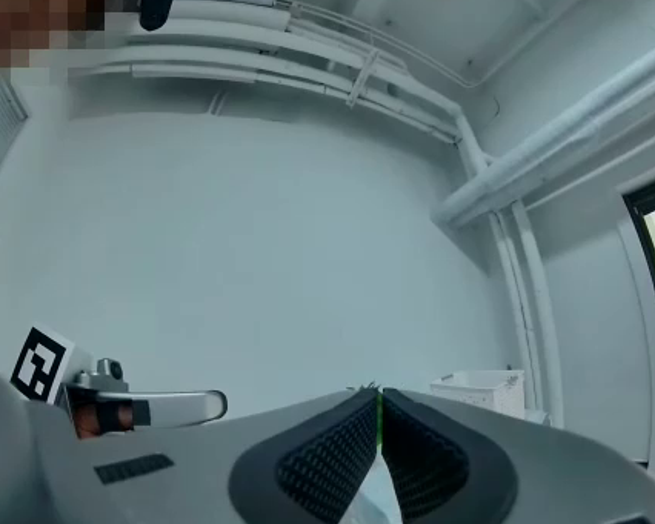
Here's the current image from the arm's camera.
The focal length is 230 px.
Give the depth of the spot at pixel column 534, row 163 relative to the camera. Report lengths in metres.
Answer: 0.959 metres
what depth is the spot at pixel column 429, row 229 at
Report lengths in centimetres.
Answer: 159.8 centimetres
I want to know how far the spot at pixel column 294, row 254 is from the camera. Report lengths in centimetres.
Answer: 124.9 centimetres
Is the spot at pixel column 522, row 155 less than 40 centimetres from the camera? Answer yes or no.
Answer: no
